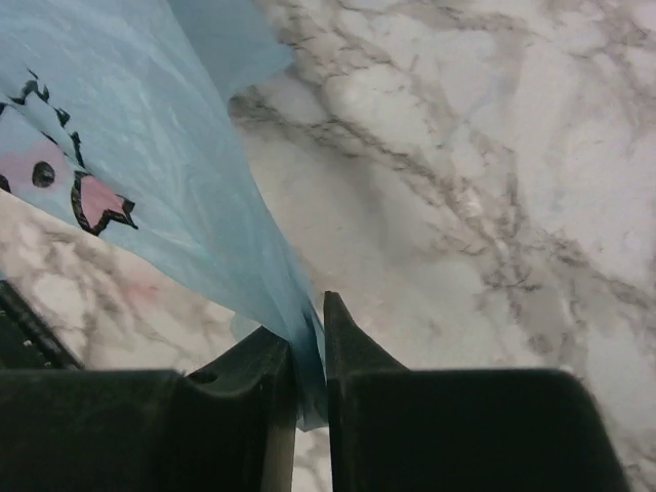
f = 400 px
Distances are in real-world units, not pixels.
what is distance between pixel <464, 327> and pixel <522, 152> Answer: 12.3cm
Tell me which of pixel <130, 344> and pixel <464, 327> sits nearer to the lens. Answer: pixel <464, 327>
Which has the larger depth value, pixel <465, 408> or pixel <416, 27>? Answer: pixel <416, 27>
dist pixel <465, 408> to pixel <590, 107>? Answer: 27.9cm
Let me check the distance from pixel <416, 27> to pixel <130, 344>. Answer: 32.8cm
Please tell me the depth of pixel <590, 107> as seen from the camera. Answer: 24.5cm
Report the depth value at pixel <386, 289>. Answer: 28.8cm
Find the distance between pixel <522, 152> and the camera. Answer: 25.7cm
